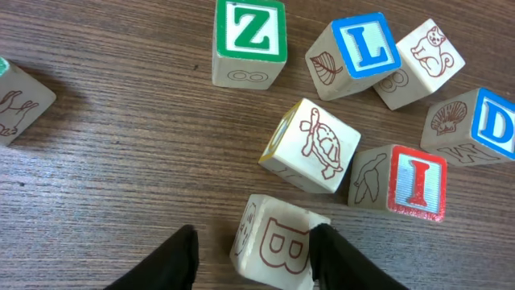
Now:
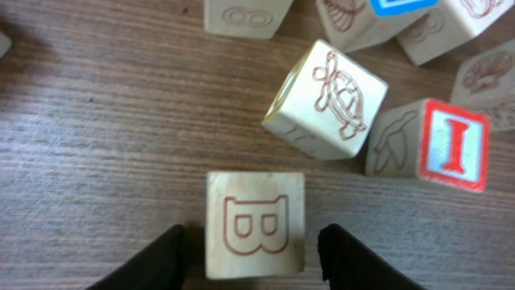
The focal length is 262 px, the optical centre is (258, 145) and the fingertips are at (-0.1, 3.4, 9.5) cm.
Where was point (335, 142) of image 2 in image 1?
[319, 181]
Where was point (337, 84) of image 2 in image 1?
[319, 134]
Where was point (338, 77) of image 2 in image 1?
[320, 128]
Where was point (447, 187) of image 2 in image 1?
[413, 217]
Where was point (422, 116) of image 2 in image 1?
[390, 158]
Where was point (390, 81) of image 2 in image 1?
[368, 124]
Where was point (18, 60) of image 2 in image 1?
[61, 109]
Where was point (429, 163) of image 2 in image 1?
[396, 197]
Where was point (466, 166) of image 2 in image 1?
[428, 199]
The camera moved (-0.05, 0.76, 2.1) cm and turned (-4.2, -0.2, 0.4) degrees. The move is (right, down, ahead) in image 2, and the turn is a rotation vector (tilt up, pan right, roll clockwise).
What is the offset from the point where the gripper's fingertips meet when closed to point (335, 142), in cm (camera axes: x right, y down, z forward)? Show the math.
Same point in image 1: (319, 181)
Lens distortion: small
Without the rotation = (319, 181) rotated by (4.2, 0.2, -0.4) degrees = (320, 161)
Disparity in y = 161 − 142 = 19 px
Pixels from centre = 161 − 145 = 16 px
Depth = (focal length × move down − pixels from centre × move ahead) / disparity = (262 × 0.76 − 16 × 2.1) / 19 = (199.12 − 33.6) / 19 = 165.52 / 19 = 8.7 cm
Right of the camera = (x − centre x) × depth / focal length = (335 − 258) × 8.7 / 262 = 2.6 cm
Down from the camera = (y − centre y) × depth / focal length = (142 − 145) × 8.7 / 262 = -0.1 cm
From the fingertips = (right, down, depth) − fingertips = (2.6, -0.1, 8.7) − (-0.1, 3.4, 9.5) = (2.7, -3.5, -0.8) cm
Between the fingers? no
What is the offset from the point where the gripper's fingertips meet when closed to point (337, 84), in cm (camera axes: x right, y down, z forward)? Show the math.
Same point in image 1: (319, 134)
Lens distortion: small
Without the rotation = (319, 134) rotated by (4.2, 0.2, -0.4) degrees = (320, 114)
Disparity in y = 114 − 84 = 30 px
Pixels from centre = 114 − 145 = -31 px
Depth = (focal length × move down − pixels from centre × move ahead) / disparity = (262 × 0.76 − (-31) × 2.1) / 30 = (199.12 − (-65.1)) / 30 = 264.22 / 30 = 8.8 cm
Right of the camera = (x − centre x) × depth / focal length = (337 − 258) × 8.8 / 262 = 2.7 cm
Down from the camera = (y − centre y) × depth / focal length = (84 − 145) × 8.8 / 262 = -2.0 cm
From the fingertips = (right, down, depth) − fingertips = (2.7, -2.0, 8.8) − (-0.1, 3.4, 9.5) = (2.8, -5.4, -0.7) cm
Between the fingers? no
